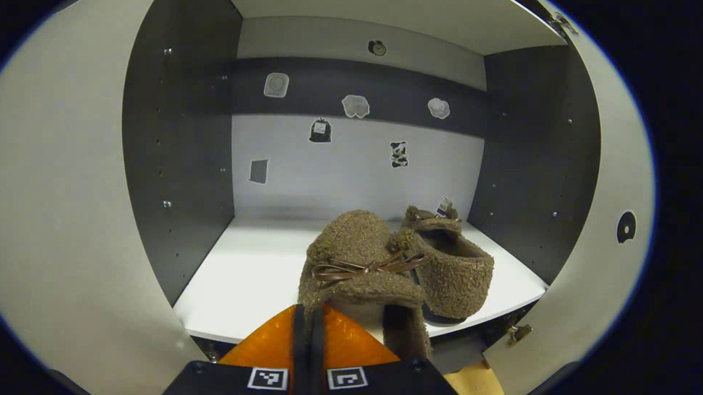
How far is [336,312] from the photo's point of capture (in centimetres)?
12.1

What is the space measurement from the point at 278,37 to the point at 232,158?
0.251 metres

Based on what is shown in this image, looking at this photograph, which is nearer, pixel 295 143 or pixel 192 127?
pixel 192 127

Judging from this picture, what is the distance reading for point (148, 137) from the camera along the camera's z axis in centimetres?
12.5

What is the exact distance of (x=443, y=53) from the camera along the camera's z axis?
32.9 cm

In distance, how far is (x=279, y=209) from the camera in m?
0.403

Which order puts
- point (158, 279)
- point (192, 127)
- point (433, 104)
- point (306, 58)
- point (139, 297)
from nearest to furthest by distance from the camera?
point (139, 297) → point (158, 279) → point (192, 127) → point (306, 58) → point (433, 104)

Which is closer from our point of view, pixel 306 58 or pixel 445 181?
pixel 306 58

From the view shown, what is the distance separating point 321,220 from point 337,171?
0.360 ft

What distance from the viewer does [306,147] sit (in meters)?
0.364

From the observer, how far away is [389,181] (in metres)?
0.418

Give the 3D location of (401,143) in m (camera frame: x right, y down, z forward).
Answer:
(0.090, -0.106, 0.390)

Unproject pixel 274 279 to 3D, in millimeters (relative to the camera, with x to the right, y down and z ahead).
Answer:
(-88, 112, 246)

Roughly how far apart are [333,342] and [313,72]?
379 millimetres

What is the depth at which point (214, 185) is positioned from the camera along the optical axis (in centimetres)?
28.3

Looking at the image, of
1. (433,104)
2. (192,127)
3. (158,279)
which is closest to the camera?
(158,279)

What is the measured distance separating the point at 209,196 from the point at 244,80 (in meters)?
0.217

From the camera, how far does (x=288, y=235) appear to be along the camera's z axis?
35.8cm

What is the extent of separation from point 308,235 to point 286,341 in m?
0.285

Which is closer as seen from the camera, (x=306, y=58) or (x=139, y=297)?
(x=139, y=297)

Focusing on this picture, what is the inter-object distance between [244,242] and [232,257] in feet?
0.142

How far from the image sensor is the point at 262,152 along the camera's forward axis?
1.156ft

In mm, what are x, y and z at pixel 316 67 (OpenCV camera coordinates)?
(-44, -234, 310)
